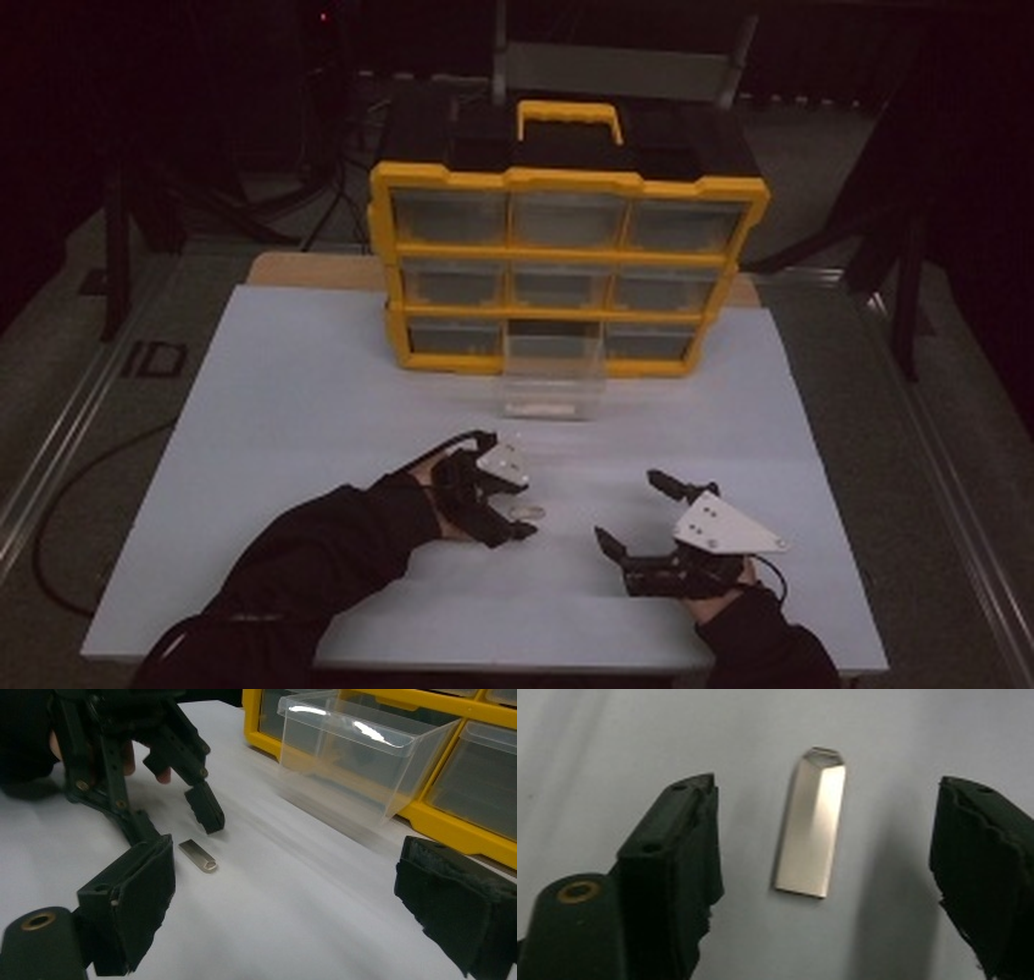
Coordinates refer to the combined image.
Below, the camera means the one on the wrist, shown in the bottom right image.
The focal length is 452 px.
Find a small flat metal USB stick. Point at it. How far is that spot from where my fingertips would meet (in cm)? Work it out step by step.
Where the fingertips would meet: at (823, 825), depth ≈ 11.4 cm
Small flat metal USB stick: at (810, 821), depth ≈ 11.6 cm
Forward = object depth - fingertip depth = 11.6 - 11.4 = 0.2 cm
Right of the fingertips ≈ -0.3 cm
Down from the fingertips ≈ -0.1 cm
Straight-line distance = sqrt(forward^2 + right^2 + down^2) = sqrt(0.2^2 + (-0.3)^2 + (-0.1)^2) = 0.4 cm
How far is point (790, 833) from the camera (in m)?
0.115
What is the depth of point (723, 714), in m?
0.127
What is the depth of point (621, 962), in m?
0.053
